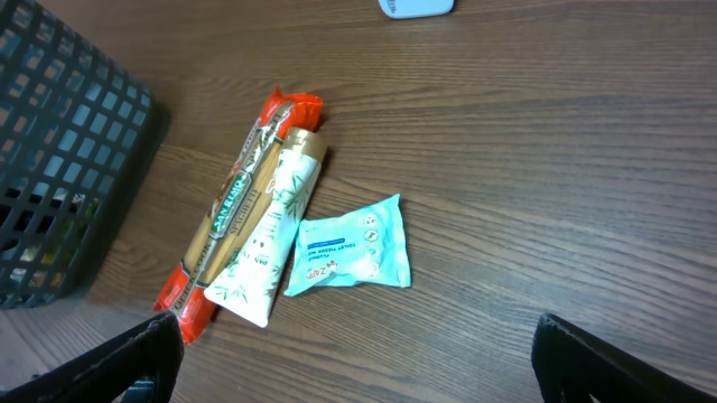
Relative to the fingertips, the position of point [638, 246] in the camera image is higher.
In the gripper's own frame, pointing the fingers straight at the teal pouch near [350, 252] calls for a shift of 0.6 cm to the left and 11.5 cm down.
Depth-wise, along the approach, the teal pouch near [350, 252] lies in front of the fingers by 21.8 cm.
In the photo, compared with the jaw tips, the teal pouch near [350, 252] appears higher.
